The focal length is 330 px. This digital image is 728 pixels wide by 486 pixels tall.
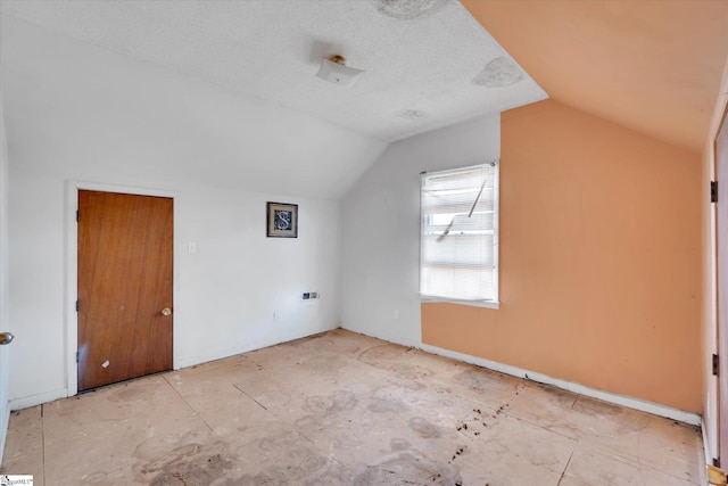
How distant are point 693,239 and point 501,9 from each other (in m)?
2.22

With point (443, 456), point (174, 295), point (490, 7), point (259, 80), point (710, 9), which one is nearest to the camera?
point (710, 9)

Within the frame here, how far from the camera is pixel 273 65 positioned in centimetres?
233

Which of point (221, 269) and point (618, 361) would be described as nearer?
point (618, 361)

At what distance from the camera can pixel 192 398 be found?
110 inches

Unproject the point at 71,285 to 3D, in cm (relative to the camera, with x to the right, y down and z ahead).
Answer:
(-252, 36, 282)

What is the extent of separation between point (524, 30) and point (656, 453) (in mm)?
2657

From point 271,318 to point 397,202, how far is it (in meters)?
2.20

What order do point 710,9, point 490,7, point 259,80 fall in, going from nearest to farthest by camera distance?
point 710,9
point 490,7
point 259,80

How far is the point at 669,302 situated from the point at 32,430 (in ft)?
15.5

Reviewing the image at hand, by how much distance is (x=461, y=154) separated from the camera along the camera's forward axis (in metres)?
3.58

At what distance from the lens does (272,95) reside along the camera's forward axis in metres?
2.82

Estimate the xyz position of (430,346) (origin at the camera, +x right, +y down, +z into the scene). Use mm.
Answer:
(796, 1239, 3916)

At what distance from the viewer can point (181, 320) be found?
3.46 meters

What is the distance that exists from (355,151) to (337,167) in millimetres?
321

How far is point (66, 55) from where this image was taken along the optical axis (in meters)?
2.07

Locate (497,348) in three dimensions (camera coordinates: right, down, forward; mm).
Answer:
(1375, 1089, 3367)

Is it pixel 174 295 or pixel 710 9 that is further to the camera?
pixel 174 295

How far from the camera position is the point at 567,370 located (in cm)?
294

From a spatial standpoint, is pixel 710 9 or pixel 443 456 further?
pixel 443 456

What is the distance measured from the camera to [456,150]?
11.9ft

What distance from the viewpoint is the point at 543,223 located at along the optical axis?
3057mm

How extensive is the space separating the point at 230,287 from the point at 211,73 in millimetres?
2292
